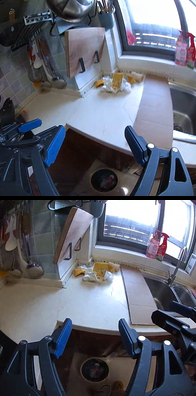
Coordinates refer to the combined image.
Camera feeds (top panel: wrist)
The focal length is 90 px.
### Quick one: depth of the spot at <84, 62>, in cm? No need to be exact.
49

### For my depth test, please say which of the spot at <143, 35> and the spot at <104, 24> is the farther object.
spot at <143, 35>

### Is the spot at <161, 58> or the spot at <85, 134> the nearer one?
spot at <85, 134>

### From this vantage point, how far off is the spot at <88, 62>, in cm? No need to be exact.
52

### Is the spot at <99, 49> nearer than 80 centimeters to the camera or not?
Yes

